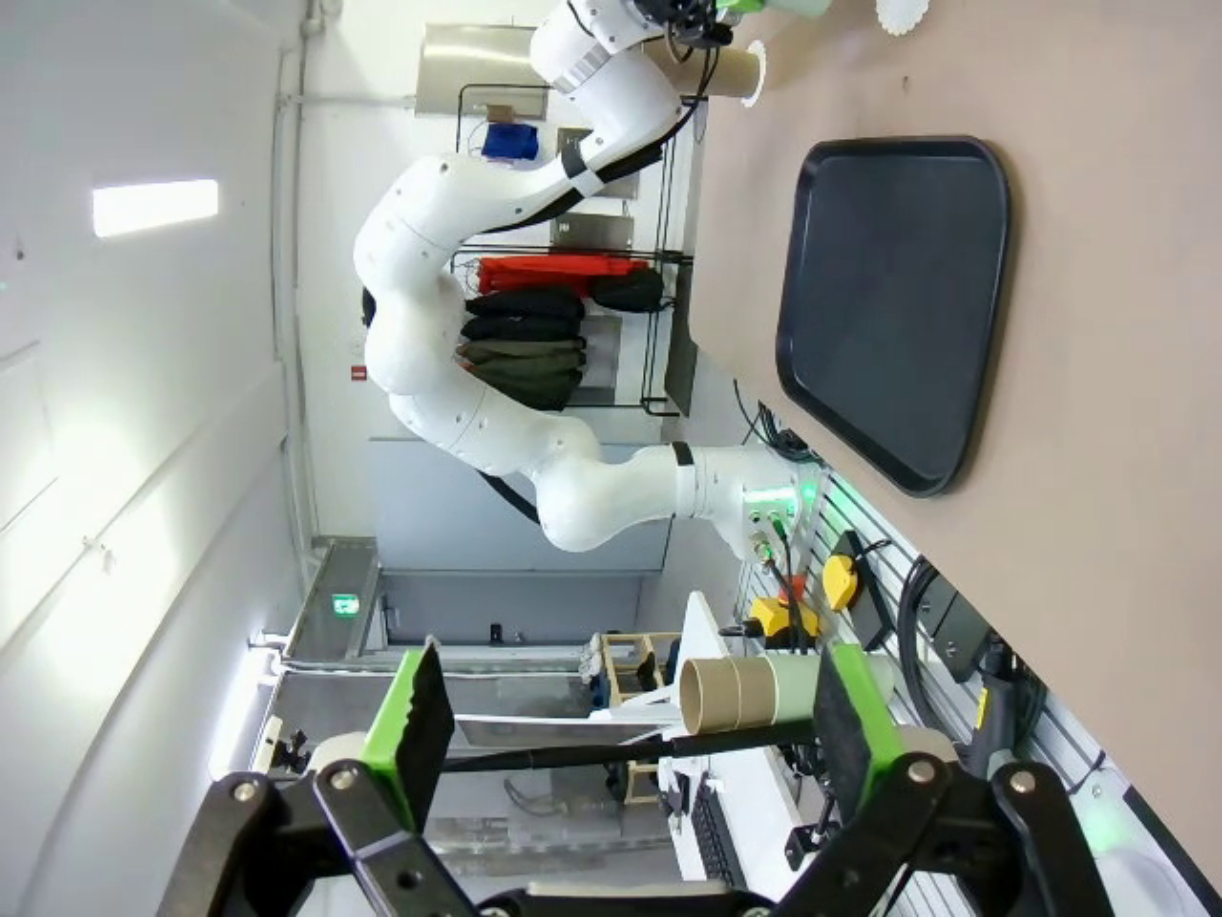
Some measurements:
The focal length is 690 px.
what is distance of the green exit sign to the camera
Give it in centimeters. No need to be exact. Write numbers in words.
Four hundred ninety-eight centimetres
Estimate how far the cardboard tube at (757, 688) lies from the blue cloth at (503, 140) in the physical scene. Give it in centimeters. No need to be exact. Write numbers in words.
Three hundred ninety-three centimetres
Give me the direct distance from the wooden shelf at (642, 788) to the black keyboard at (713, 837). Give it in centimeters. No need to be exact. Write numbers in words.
Two hundred five centimetres
